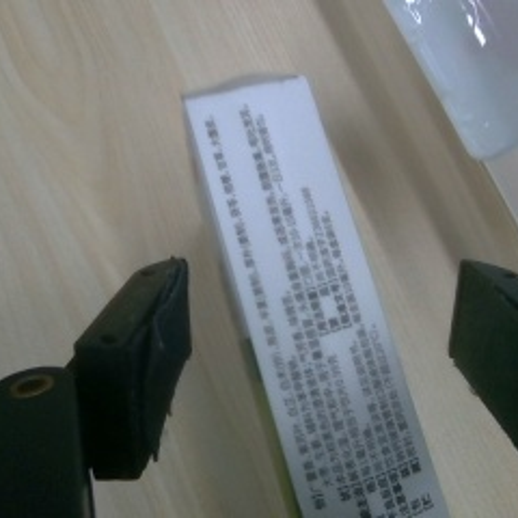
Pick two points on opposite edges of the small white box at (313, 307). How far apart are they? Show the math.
Physical size ≈ 2.7 cm
Opposite edges: (246, 329), (376, 288)
Size in pixels = sqrt((376 - 246)^2 + (329 - 288)^2) = 136 px
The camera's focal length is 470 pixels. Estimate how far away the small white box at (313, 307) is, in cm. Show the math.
Distance = focal length * physical size / size in pixels = 470 * 2.7 / 136 = 9.3 cm
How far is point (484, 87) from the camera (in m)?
0.142
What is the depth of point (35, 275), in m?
0.174
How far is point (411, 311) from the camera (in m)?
0.189
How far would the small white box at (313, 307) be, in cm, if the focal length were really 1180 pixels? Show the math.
Distance = focal length * physical size / size in pixels = 1180 * 2.7 / 136 = 23.4 cm
